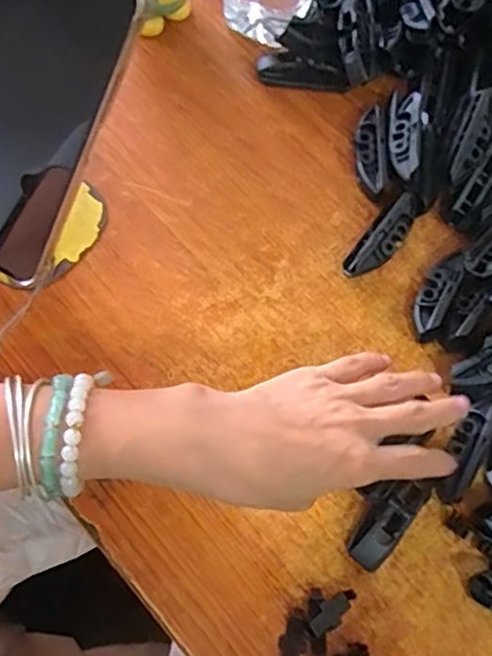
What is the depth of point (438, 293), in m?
0.39
